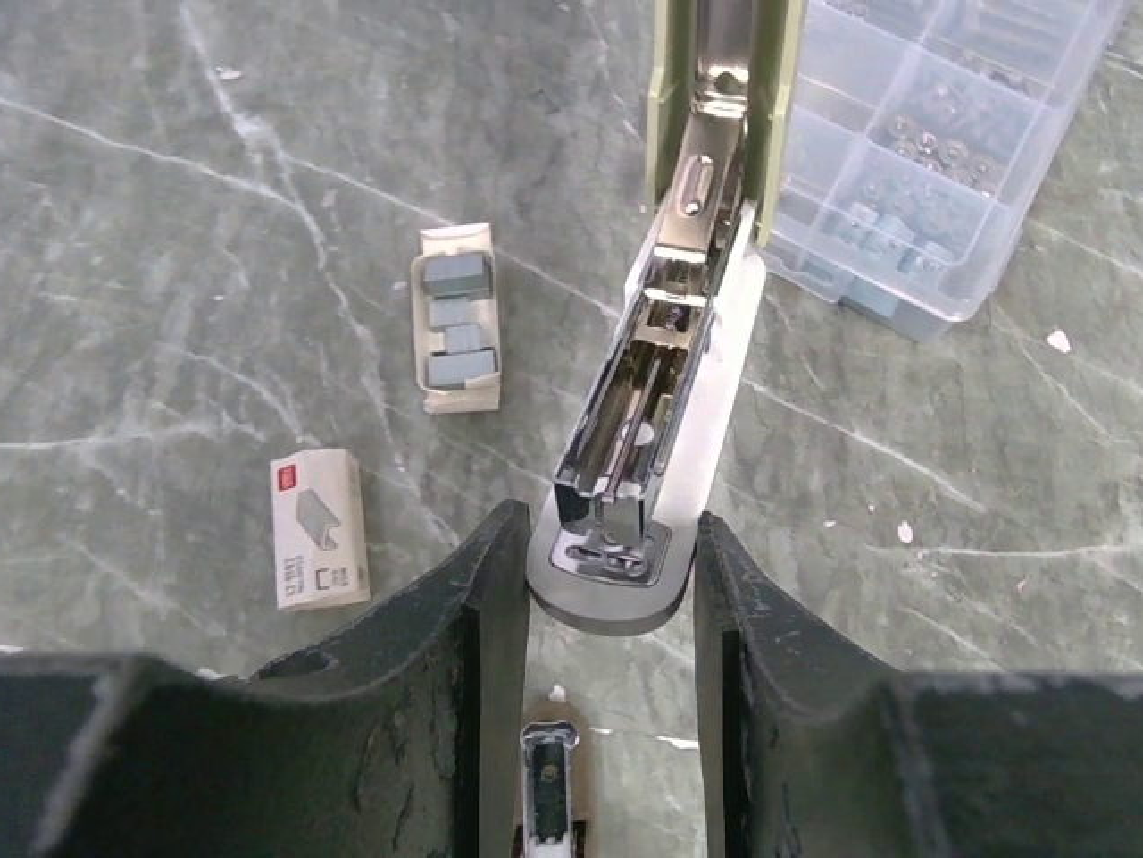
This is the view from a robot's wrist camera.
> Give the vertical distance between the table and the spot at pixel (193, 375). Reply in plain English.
It's 0.000 m up.
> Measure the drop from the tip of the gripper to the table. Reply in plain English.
The tips are 0.142 m up.
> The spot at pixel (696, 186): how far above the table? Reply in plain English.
Its height is 0.161 m.
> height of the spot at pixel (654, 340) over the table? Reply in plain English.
It's 0.160 m up.
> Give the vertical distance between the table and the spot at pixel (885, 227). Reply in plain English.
Its height is 0.038 m.
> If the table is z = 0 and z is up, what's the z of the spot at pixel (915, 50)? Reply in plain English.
Its height is 0.037 m.
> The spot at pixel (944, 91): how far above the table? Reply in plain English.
Its height is 0.036 m.
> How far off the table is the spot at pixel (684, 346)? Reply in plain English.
It's 0.160 m up.
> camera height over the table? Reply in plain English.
It's 0.290 m up.
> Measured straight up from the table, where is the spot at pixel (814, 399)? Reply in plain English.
It's 0.000 m up.
